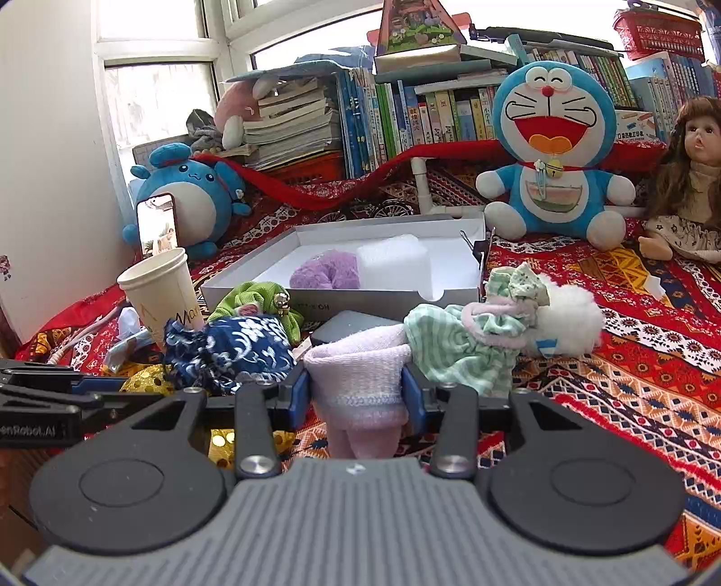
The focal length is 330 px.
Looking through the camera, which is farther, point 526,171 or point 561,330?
point 526,171

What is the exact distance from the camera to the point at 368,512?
0.044 metres

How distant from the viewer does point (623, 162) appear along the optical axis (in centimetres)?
36.9

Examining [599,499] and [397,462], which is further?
[397,462]

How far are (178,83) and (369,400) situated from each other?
3.031 ft

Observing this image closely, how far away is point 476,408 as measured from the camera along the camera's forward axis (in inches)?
3.19

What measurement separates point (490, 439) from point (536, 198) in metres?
0.333

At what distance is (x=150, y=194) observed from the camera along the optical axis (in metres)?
0.531

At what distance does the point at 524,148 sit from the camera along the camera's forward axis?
360 mm

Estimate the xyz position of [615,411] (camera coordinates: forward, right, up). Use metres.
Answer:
(0.145, 0.153, -0.074)

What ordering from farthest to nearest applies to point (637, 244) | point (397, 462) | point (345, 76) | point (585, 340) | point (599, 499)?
point (345, 76) → point (637, 244) → point (585, 340) → point (397, 462) → point (599, 499)

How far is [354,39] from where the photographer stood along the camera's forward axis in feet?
2.229

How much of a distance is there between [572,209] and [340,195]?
38.8 cm

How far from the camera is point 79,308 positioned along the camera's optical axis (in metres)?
0.446

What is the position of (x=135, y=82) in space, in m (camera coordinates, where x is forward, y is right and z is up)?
(0.550, -0.519, 0.481)

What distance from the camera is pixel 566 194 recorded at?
1.136 feet

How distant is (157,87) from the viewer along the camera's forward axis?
2.017 ft

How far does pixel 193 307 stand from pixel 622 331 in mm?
380

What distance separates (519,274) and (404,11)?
2.137 feet

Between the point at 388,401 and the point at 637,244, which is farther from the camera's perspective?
the point at 637,244

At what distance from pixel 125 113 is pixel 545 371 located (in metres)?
0.858

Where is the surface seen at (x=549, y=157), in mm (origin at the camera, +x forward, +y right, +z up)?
(341, 236, 158)

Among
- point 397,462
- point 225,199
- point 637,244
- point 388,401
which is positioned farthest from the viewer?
point 225,199
